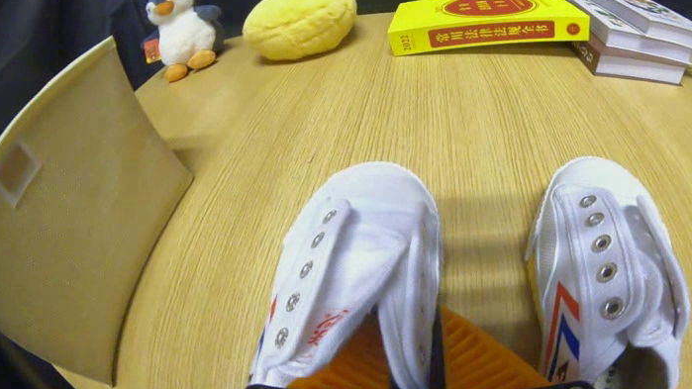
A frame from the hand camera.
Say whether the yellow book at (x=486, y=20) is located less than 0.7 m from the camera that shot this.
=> yes
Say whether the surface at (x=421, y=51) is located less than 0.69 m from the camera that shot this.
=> yes
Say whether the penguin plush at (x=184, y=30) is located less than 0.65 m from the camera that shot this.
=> yes
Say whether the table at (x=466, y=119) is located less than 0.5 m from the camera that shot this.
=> yes
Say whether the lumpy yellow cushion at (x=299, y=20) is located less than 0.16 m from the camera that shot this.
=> no
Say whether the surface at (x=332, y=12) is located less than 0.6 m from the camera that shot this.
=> yes
